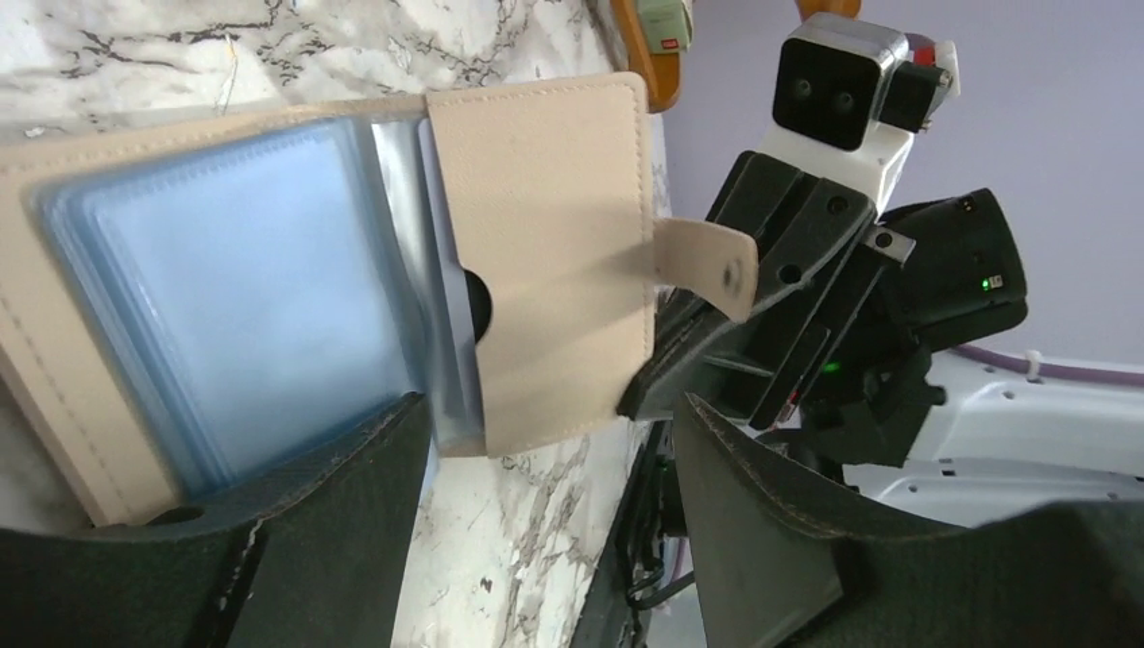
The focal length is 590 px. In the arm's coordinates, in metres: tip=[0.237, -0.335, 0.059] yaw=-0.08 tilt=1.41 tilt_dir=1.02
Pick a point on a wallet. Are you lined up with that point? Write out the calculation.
Wallet: pixel (565, 249)
Where the gripper would land, going straight down: (455, 408)
Offset right in the image ≈ 0.000 m
Offset up in the image ≈ 0.040 m
Image right, in the arm's axes = (cos(yaw), sin(yaw)) = (cos(-0.08), sin(-0.08)) = (0.997, -0.080)
Image up, in the arm's axes = (-sin(yaw), cos(yaw)) = (0.080, 0.997)
Move = offset right × image right + offset up × image up = 0.000 × (0.997, -0.080) + 0.040 × (0.080, 0.997) = (0.003, 0.040) m
Goal = tip + move = (0.237, -0.335) + (0.003, 0.040) = (0.240, -0.295) m
Length of the move = √(0.003² + 0.040²) = 0.040 m
Lined up (within 0.02 m)? 0.040 ≥ 0.02, so no
